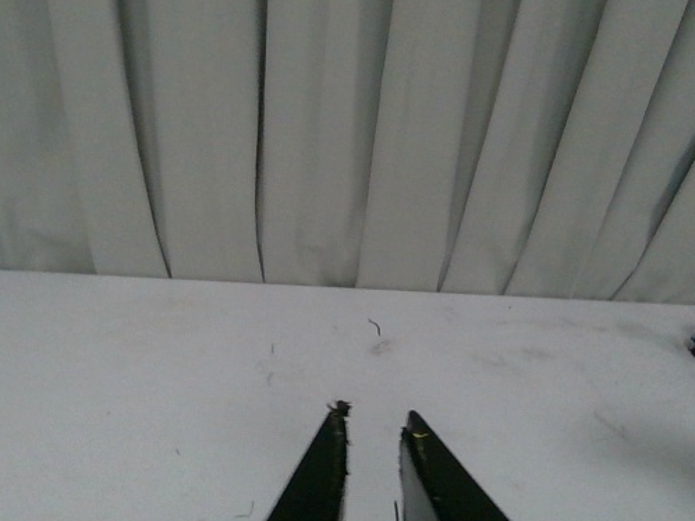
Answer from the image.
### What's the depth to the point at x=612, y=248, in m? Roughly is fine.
0.69 m

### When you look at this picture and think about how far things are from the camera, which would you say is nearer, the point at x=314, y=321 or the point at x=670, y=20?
the point at x=670, y=20

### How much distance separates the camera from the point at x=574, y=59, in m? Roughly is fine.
0.57 m

